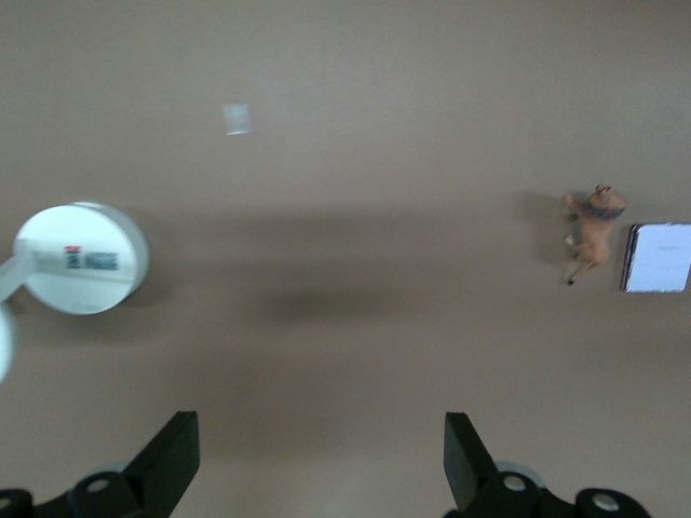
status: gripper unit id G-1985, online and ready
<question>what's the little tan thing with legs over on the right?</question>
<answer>a toy animal, maybe a lion</answer>
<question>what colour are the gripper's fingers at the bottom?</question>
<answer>black</answer>
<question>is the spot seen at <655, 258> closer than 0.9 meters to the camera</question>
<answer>yes</answer>
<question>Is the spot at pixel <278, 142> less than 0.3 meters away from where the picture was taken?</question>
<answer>no</answer>
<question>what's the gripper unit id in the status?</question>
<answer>the gripper unit id is G-1985.</answer>
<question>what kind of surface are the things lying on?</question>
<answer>they're on a plain, smooth beige-grey surface.</answer>
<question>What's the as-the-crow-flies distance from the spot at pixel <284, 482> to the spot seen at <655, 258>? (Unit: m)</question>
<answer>about 0.560 meters</answer>
